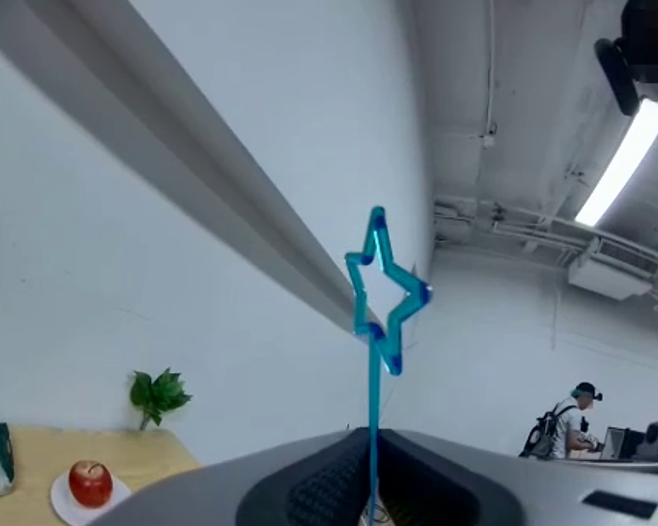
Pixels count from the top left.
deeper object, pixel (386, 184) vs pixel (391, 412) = pixel (391, 412)
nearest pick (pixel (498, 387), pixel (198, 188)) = pixel (198, 188)
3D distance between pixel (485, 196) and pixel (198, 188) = 2.88 m
